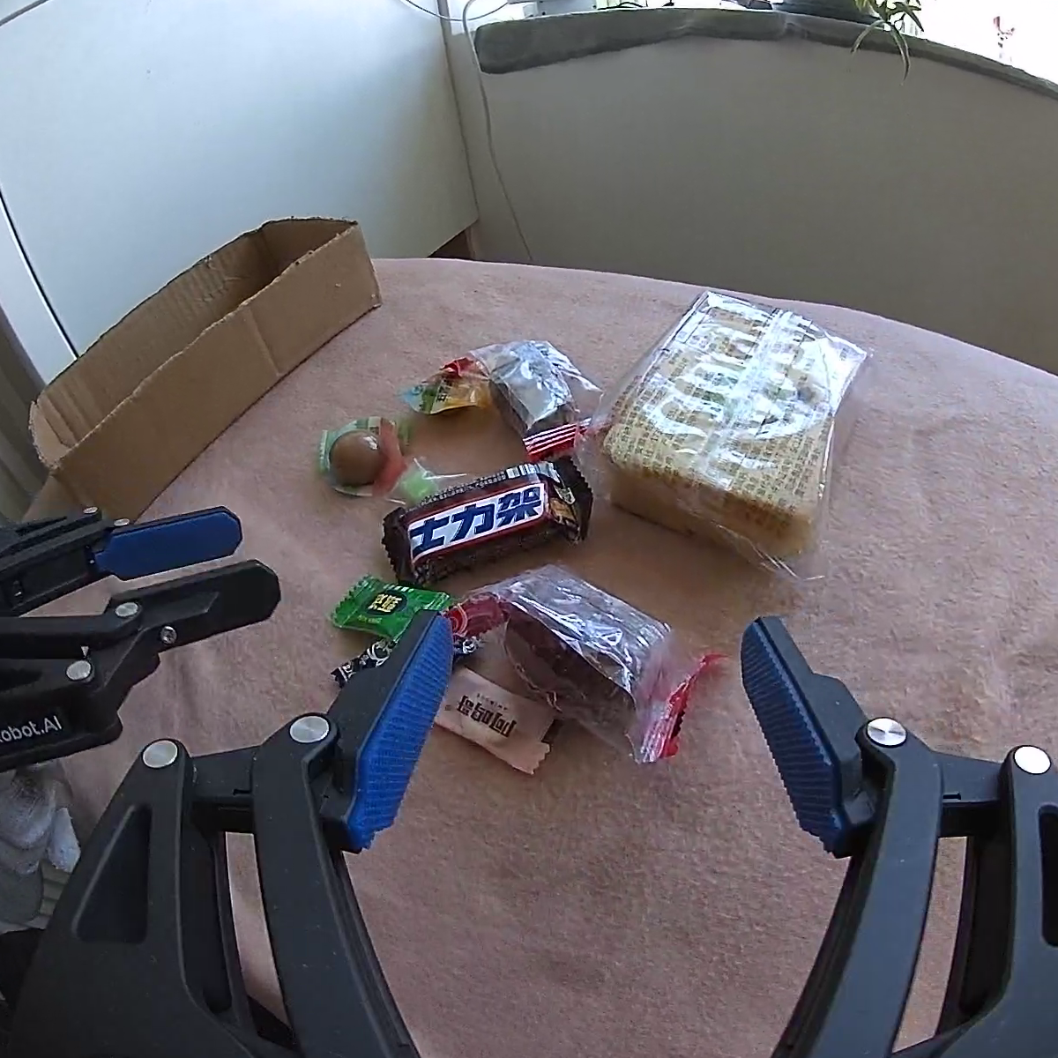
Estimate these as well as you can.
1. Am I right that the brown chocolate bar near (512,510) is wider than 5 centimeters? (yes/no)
no
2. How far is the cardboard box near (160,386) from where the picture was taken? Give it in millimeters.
221
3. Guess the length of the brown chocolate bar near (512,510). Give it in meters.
0.081
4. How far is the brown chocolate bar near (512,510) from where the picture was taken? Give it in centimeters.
19.4
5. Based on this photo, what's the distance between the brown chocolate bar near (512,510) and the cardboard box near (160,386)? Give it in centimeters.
21.5
